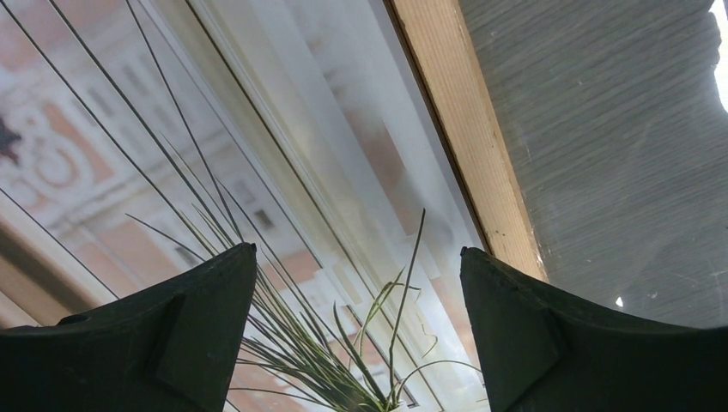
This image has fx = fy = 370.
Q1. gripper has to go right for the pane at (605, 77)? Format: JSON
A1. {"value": true}

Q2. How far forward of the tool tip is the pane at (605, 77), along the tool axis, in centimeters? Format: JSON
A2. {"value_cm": 4.0}

